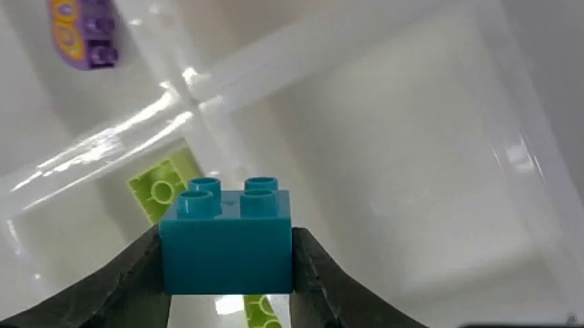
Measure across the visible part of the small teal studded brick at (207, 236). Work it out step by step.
Physical span ≈ 3.3 cm
Edges: (160, 236), (291, 236)
Apparent span = 291 − 160 = 131 px
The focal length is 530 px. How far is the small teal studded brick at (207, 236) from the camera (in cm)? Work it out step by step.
Distance from the camera = focal length × physical span ÷ apparent span = 530 × 3.3 ÷ 131 = 13.4 cm
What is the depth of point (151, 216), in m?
0.291
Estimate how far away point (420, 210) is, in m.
0.283
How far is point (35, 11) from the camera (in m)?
0.305
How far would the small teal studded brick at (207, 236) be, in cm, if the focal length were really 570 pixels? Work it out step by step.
Distance from the camera = focal length × physical span ÷ apparent span = 570 × 3.3 ÷ 131 = 14.4 cm
